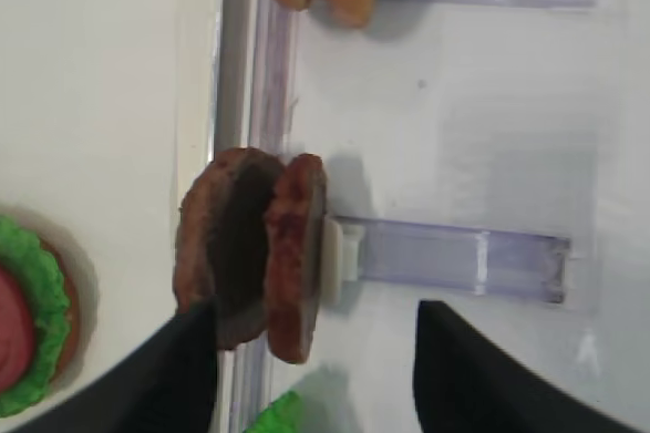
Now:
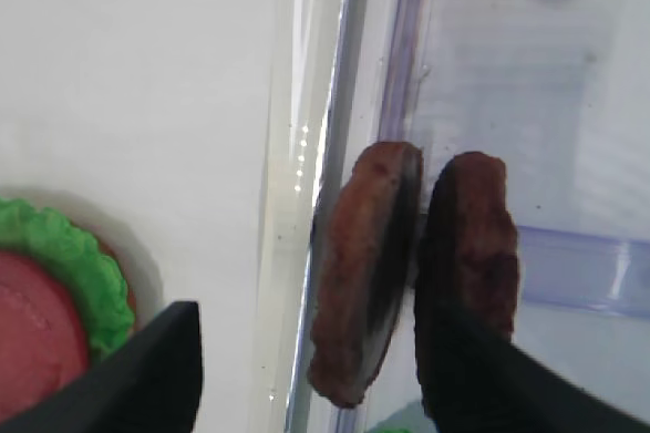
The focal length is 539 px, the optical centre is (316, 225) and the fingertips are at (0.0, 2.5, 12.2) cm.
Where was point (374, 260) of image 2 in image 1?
[210, 227]
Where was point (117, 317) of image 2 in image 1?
[55, 301]
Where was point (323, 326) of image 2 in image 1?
[177, 277]
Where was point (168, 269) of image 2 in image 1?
[101, 266]
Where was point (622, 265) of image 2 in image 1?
[482, 251]
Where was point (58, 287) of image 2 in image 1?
[9, 277]
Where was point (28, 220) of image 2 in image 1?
out of view
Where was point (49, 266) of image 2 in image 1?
[3, 262]
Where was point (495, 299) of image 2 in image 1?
[285, 245]
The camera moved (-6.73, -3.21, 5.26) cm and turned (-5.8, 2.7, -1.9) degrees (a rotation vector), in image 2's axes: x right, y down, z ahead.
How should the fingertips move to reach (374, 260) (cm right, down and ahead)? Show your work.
Same point in image 1: (210, 227)
Lens distortion: small
With the camera's turn undone = (210, 227) rotated by (5.8, -2.7, 1.9) degrees = (184, 168)
Shift in x = 184 - 374 = -190 px
Pixels from centre = 184 - 316 = -132 px
Depth = (focal length * move right - pixels from centre * move ahead) / shift = (539 * (-6.73) - (-132) * 5.26) / (-190) = (-3627.47 - (-694.32)) / (-190) = -2933.15 / (-190) = 15.4 cm
Right of the camera = (x - centre x) * depth / focal length = (374 - 316) * 15.4 / 539 = 1.7 cm
Down from the camera = (y - centre y) * depth / focal length = (260 - 225) * 15.4 / 539 = 1.0 cm
Offset = (right, down, depth) - fingertips = (1.7, 1.0, 15.4) - (0.0, 2.5, 12.2) = (1.7, -1.5, 3.2) cm
Would the fingertips close on that exact spot? no
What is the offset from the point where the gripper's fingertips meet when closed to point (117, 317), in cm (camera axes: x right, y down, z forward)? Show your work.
Same point in image 1: (55, 301)
Lens distortion: small
With the camera's turn undone = (55, 301) rotated by (5.8, -2.7, 1.9) degrees = (24, 238)
Shift in x = 24 - 117 = -93 px
Pixels from centre = 24 - 316 = -292 px
Depth = (focal length * move right - pixels from centre * move ahead) / shift = (539 * (-6.73) - (-292) * 5.26) / (-93) = (-3627.47 - (-1535.92)) / (-93) = -2091.55 / (-93) = 22.5 cm
Right of the camera = (x - centre x) * depth / focal length = (117 - 316) * 22.5 / 539 = -8.3 cm
Down from the camera = (y - centre y) * depth / focal length = (317 - 225) * 22.5 / 539 = 3.8 cm
Offset = (right, down, depth) - fingertips = (-8.3, 3.8, 22.5) - (0.0, 2.5, 12.2) = (-8.3, 1.3, 10.3) cm
Would the fingertips close on that exact spot? no
